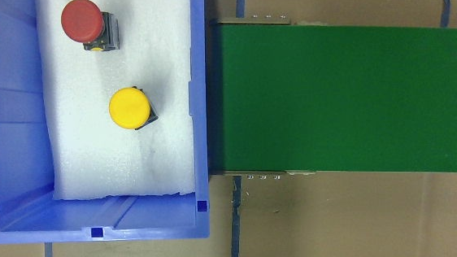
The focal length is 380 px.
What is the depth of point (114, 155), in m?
0.433
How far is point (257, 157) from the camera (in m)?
0.395
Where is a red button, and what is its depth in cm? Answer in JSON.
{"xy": [81, 18], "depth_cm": 34.2}
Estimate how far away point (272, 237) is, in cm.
48.0
